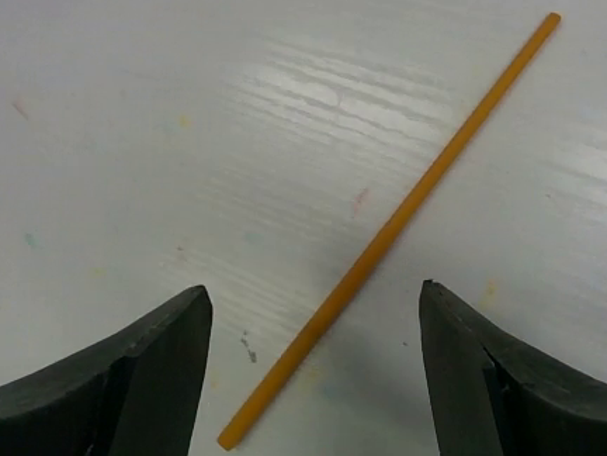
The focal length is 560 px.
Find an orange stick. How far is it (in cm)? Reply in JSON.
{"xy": [339, 299], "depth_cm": 19.6}
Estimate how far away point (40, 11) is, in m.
0.228
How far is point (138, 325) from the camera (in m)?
0.113
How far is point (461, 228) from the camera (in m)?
0.186
